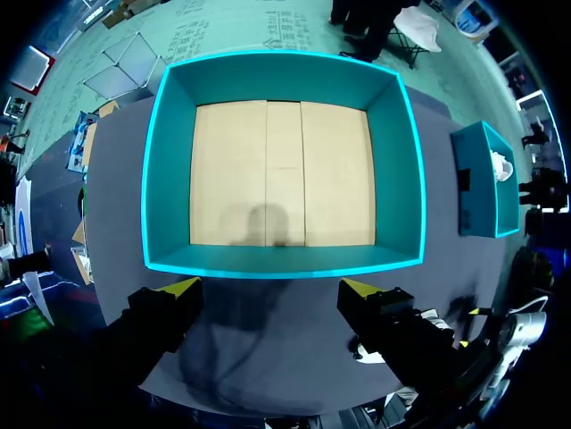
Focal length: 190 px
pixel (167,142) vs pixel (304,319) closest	pixel (167,142)
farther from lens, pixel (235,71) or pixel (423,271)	pixel (423,271)
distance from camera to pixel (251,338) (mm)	338
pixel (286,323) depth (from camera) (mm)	340
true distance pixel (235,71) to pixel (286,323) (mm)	469
